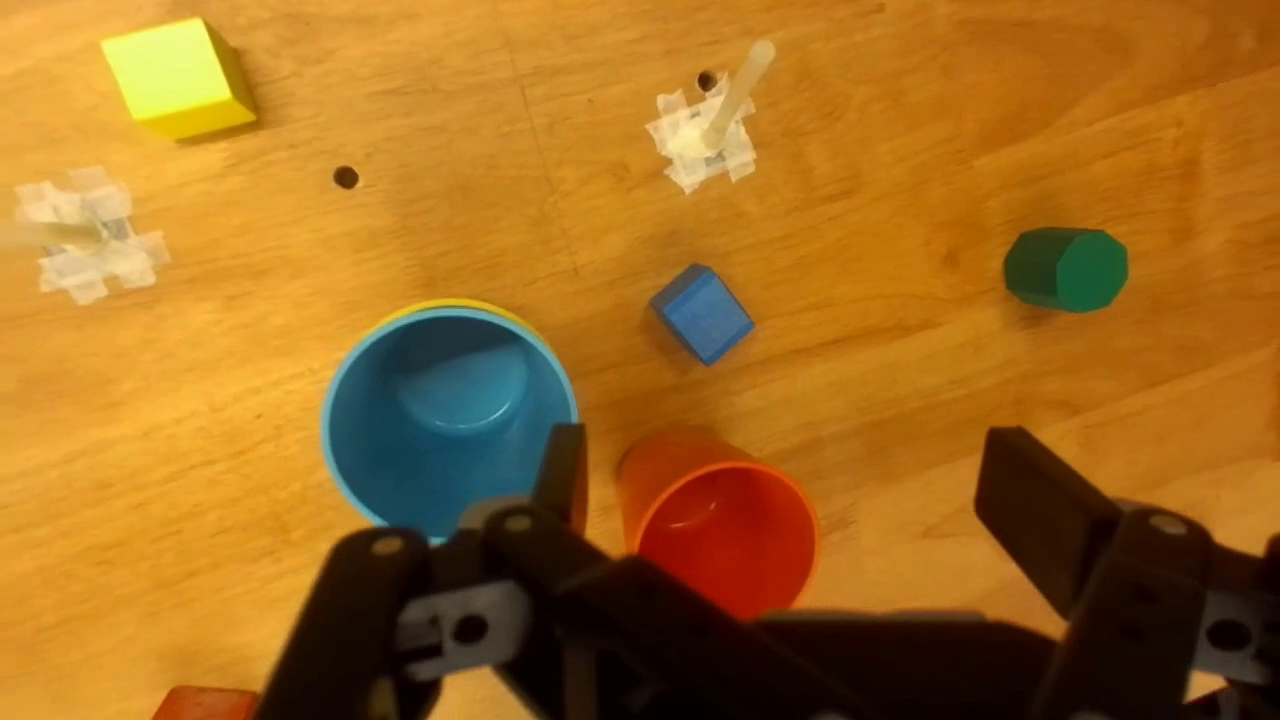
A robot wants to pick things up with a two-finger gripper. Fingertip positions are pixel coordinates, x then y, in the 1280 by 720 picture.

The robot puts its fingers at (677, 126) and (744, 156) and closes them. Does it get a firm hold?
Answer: No

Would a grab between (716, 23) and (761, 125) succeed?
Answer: Yes

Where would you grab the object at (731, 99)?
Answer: [[704, 60], [770, 93]]

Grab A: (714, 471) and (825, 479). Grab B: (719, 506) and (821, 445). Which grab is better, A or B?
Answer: B

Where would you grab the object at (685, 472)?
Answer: [[730, 622], [796, 433]]

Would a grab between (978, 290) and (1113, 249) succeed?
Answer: Yes

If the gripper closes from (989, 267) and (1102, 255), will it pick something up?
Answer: Yes

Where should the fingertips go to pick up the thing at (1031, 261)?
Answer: [[1032, 324], [1060, 205]]

